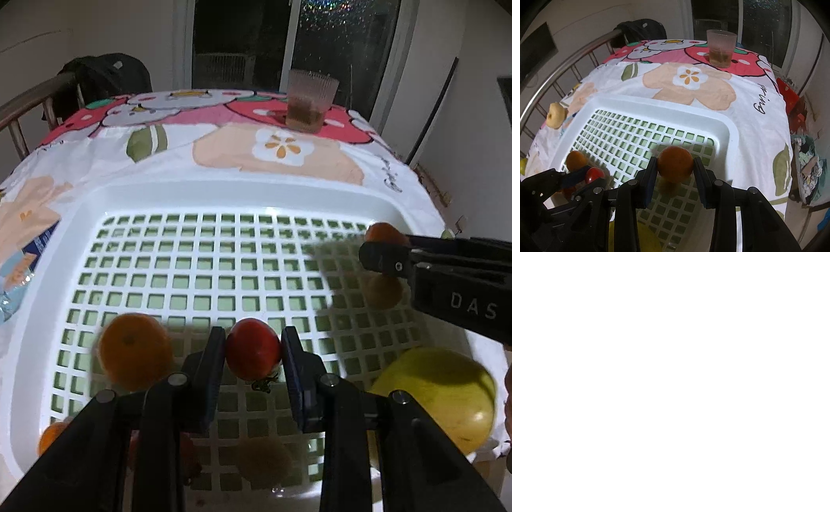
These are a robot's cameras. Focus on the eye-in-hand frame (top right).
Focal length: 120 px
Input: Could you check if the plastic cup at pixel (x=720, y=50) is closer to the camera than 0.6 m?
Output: yes
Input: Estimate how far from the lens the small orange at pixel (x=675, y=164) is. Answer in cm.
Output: Approximately 10.6 cm.
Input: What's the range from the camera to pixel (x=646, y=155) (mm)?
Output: Looks like 164 mm.
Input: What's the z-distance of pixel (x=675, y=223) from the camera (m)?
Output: Depth: 0.108 m.
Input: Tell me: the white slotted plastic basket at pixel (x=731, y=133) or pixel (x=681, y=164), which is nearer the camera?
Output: Pixel (x=681, y=164), it seems.
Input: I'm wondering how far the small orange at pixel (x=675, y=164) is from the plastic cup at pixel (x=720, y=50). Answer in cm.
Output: Estimated: 31.9 cm.
